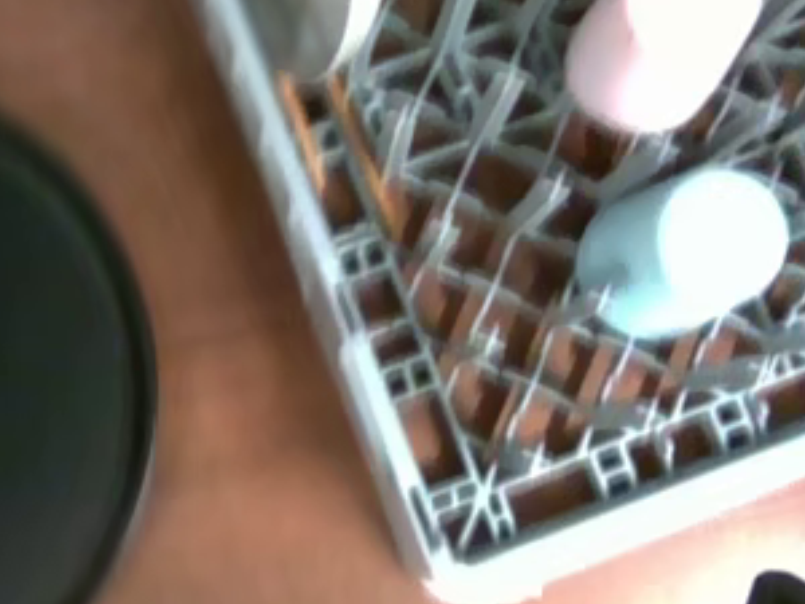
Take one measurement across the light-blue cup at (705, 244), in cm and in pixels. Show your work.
Actual size ≈ 9.2 cm
Edges: (586, 295), (783, 211)
Size in the image = √((783 − 586)² + (295 − 211)²) = 214 px
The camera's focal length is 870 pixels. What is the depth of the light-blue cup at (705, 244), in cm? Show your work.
Distance = focal length × actual size ÷ size in the image = 870 × 9.2 ÷ 214 = 37.4 cm
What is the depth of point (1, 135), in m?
0.483
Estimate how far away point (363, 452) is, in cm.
44.9
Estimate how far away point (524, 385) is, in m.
0.450
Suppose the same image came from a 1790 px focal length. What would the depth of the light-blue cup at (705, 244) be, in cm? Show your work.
Distance = focal length × actual size ÷ size in the image = 1790 × 9.2 ÷ 214 = 77.0 cm
